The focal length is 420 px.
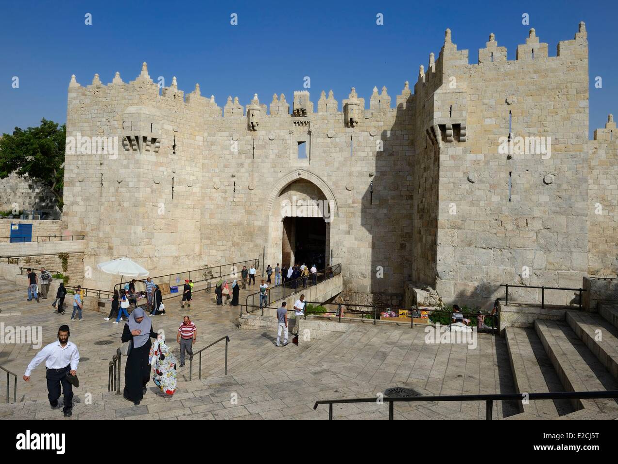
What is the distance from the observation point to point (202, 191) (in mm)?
24369

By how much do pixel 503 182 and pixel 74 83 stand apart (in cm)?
2221

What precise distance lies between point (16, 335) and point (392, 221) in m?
16.0

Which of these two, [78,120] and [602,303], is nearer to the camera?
[602,303]

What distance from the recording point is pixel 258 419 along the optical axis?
6341 mm

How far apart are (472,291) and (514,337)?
15.4ft

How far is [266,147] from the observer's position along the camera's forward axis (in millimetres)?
23382

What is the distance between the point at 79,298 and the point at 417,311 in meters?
11.5

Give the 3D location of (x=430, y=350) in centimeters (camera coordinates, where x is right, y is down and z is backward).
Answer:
(289, 283, -1000)

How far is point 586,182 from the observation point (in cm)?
1430

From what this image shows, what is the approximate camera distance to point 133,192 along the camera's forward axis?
21.1 metres

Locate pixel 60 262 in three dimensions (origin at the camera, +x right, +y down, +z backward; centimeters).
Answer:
(-1241, 154, -2097)

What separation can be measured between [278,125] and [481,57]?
36.8 ft

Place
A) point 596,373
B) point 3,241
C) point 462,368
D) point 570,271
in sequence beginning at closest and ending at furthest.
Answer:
point 596,373 → point 462,368 → point 570,271 → point 3,241

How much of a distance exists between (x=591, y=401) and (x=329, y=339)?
659 cm

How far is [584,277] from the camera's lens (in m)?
11.5

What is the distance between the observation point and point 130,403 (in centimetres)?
693

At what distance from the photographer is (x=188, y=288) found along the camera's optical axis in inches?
686

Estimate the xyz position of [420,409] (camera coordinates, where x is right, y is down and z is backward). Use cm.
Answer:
(178, 285, -675)

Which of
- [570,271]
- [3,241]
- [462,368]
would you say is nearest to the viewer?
[462,368]

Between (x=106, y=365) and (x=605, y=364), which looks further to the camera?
(x=106, y=365)

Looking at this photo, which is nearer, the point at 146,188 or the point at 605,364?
the point at 605,364

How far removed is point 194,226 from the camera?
2405 centimetres
